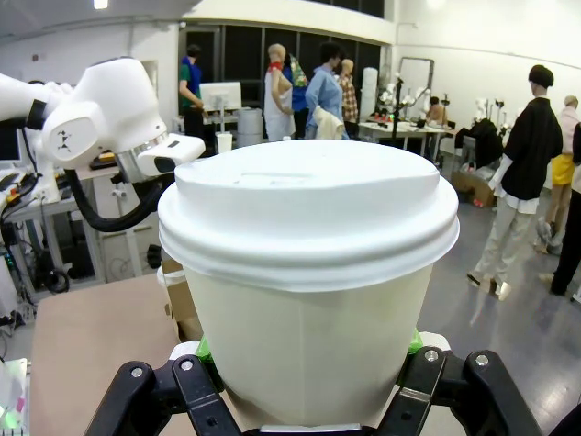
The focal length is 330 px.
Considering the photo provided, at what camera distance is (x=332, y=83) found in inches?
106.25

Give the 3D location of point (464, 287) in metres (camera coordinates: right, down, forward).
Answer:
(1.405, 0.555, 2.404)

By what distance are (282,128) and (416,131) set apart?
176.0 cm

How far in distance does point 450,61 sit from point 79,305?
7194 mm

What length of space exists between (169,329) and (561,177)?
12.029 ft

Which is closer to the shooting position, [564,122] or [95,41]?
[564,122]

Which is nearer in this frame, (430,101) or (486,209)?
(486,209)

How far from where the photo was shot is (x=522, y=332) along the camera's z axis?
185.8cm

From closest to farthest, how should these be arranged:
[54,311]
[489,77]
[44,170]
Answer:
[54,311] → [44,170] → [489,77]

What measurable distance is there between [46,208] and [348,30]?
23.094 feet

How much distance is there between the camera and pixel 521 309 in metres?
2.089

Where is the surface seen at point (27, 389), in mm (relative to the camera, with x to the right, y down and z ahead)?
(-658, 421, 559)

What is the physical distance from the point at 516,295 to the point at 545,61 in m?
4.331

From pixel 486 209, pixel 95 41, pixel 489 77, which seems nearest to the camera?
pixel 486 209

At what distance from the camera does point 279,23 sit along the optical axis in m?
5.975

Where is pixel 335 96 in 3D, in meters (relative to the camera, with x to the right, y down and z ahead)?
(0.385, -1.042, 2.735)

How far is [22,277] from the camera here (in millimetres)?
1741

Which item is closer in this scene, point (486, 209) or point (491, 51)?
point (486, 209)

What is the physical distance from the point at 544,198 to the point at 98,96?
583.6 centimetres

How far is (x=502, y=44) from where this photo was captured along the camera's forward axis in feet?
14.989

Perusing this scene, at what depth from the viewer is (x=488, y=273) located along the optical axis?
240.5 cm

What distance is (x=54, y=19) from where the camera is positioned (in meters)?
3.559

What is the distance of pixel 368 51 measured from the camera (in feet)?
23.011
